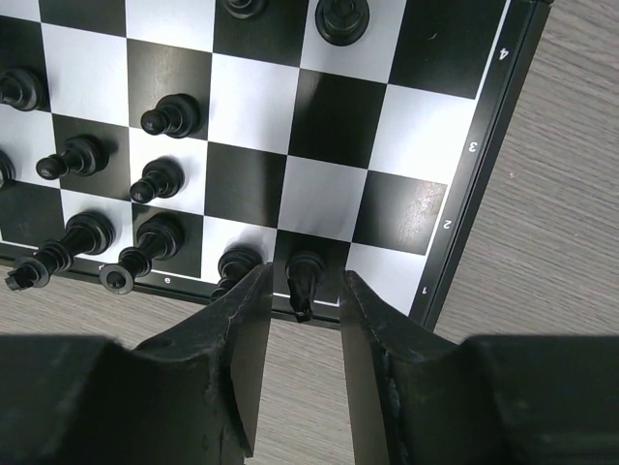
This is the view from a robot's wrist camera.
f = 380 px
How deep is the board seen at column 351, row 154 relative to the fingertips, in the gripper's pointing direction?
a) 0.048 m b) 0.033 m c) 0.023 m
b
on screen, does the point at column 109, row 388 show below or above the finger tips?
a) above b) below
b
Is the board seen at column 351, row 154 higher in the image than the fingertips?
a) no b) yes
b
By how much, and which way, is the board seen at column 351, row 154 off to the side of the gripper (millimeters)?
Right 18 mm
